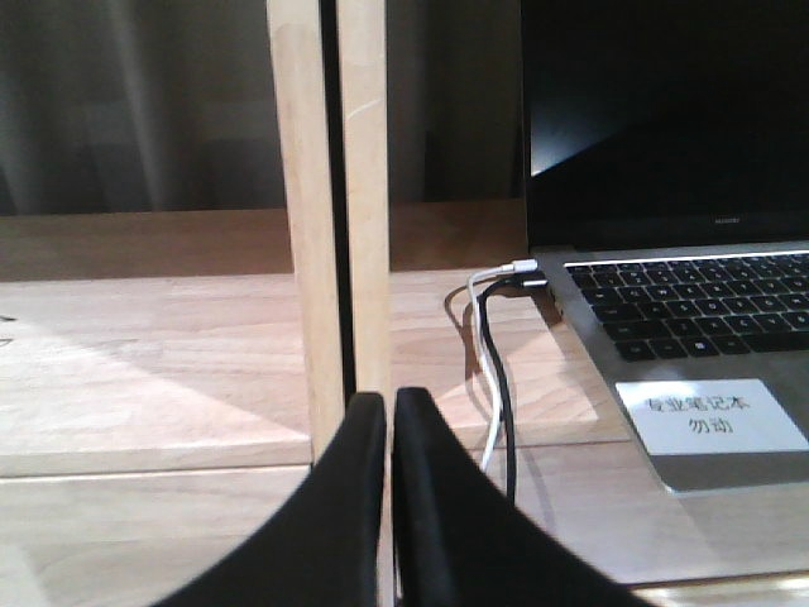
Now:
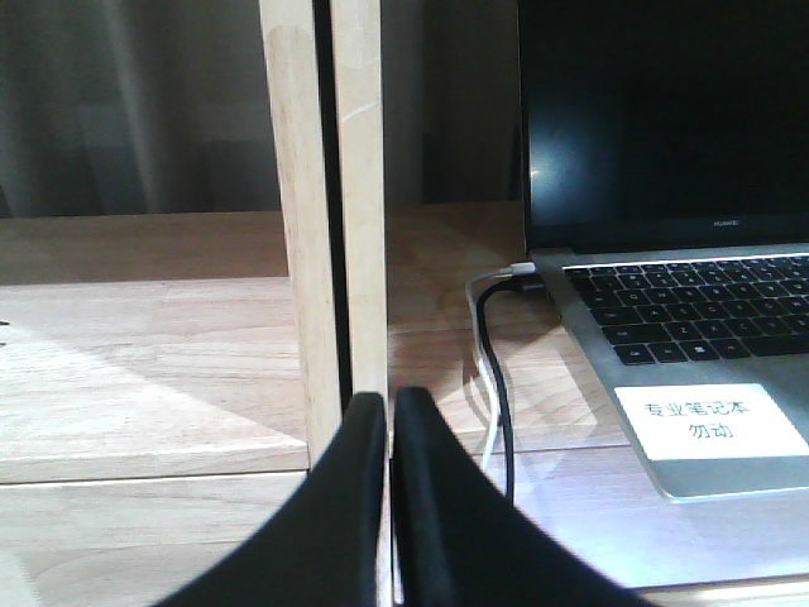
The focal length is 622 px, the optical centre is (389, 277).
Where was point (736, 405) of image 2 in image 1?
[736, 400]
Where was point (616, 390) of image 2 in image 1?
[617, 385]
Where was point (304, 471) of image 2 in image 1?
[307, 465]
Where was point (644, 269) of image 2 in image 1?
[645, 267]
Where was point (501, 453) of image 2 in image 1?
[502, 447]
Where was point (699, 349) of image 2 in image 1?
[700, 345]
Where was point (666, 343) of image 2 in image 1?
[667, 339]
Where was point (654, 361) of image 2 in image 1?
[654, 357]
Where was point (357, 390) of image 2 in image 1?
[359, 386]
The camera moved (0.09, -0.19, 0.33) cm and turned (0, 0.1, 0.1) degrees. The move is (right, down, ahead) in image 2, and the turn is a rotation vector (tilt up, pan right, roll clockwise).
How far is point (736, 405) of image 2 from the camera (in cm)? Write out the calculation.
Same point in image 1: (736, 400)
Lens distortion: small
With the camera's turn undone = (736, 400) rotated by (0, -0.1, -0.1) degrees = (735, 399)
Disparity in y = 399 - 405 = -6 px, too small to triangulate
Depth by eye ≈ 32.5 cm
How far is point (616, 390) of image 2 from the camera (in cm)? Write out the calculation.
Same point in image 1: (617, 385)
Lens distortion: small
With the camera's turn undone = (617, 385) rotated by (0, -0.1, -0.1) degrees = (616, 385)
Disparity in y = 385 - 390 = -5 px, too small to triangulate
Depth by eye ≈ 33.6 cm
